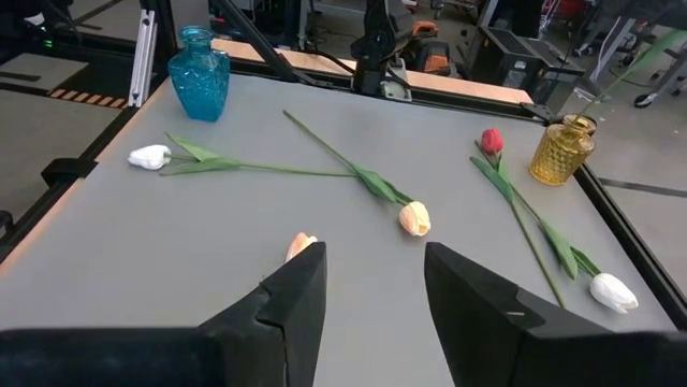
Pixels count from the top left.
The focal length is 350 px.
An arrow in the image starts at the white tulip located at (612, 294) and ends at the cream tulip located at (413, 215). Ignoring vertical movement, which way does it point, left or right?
Left
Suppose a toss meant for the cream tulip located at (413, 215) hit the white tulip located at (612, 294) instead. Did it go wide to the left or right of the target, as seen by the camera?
Right
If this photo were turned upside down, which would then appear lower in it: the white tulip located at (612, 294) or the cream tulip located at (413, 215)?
The cream tulip
